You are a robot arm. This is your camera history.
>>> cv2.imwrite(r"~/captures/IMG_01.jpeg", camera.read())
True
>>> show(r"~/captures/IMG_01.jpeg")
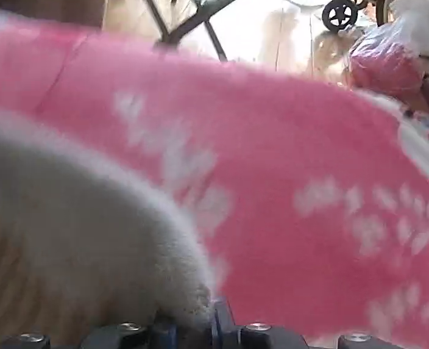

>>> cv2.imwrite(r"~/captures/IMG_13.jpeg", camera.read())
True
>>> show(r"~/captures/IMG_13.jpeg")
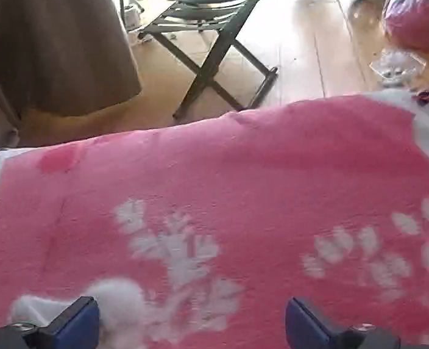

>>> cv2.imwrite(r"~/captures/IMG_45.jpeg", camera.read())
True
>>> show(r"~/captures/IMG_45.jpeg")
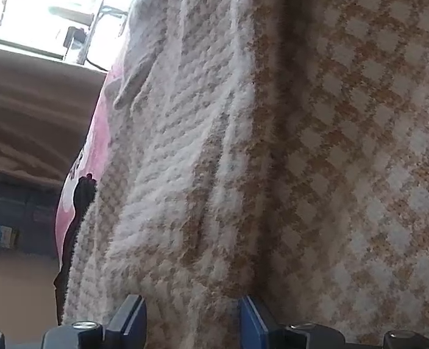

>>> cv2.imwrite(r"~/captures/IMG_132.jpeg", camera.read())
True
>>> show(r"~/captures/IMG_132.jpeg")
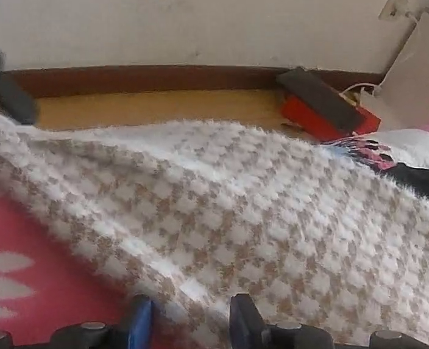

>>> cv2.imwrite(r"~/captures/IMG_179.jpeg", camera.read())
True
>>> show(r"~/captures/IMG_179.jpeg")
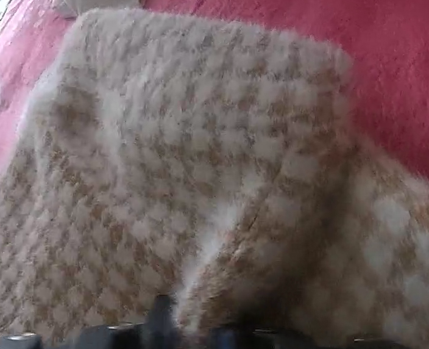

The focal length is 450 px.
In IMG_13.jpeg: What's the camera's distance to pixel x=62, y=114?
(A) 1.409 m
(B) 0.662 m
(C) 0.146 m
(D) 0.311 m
(A)
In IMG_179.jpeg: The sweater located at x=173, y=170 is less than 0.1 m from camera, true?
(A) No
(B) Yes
(A)
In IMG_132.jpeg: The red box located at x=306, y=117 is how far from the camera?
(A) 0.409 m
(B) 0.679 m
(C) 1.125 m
(C)
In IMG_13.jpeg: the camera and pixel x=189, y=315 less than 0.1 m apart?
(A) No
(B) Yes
(A)
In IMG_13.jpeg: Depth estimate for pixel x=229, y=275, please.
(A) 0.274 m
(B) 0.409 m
(A)
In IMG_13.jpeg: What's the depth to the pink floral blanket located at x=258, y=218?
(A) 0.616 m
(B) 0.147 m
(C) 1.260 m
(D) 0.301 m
(D)
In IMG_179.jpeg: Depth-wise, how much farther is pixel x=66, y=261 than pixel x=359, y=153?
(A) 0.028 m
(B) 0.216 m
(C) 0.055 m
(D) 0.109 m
(C)
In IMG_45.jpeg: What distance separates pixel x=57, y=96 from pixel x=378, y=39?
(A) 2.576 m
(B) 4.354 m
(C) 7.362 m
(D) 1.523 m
(D)
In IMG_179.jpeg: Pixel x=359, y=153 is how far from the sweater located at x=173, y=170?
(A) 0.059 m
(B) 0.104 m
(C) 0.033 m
(A)
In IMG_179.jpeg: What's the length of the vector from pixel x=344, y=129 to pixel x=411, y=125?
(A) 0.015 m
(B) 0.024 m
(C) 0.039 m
(C)
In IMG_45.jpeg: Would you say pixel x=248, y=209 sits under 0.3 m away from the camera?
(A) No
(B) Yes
(B)
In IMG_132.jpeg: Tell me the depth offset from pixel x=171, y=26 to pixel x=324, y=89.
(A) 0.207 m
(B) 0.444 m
(A)
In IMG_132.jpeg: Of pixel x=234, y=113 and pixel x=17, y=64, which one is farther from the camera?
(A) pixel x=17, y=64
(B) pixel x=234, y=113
(B)
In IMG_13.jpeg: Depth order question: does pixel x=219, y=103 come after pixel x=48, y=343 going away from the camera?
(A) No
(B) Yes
(B)
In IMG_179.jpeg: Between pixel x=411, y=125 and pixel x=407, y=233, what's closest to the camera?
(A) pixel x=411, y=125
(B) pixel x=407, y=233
(B)
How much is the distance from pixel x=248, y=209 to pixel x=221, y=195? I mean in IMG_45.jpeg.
0.016 m
